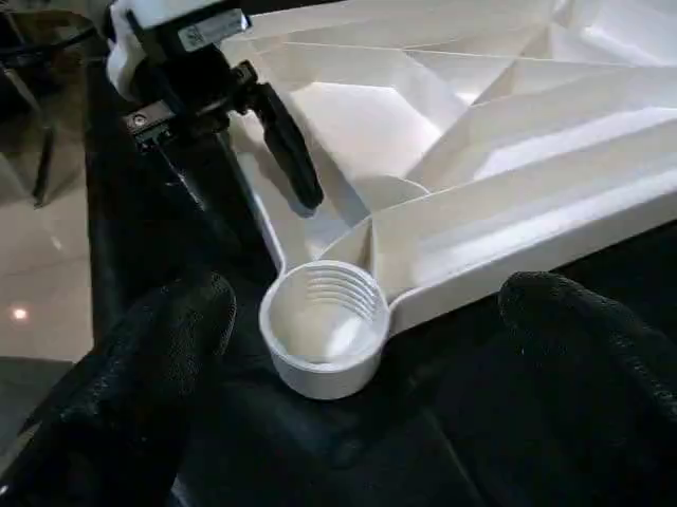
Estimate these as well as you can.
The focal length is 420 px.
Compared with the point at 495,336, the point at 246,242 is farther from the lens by 3.7 cm.
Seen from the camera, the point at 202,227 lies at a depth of 24.8 cm.
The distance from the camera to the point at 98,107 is 33.4 cm.
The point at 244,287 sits 22.1 cm from the camera.
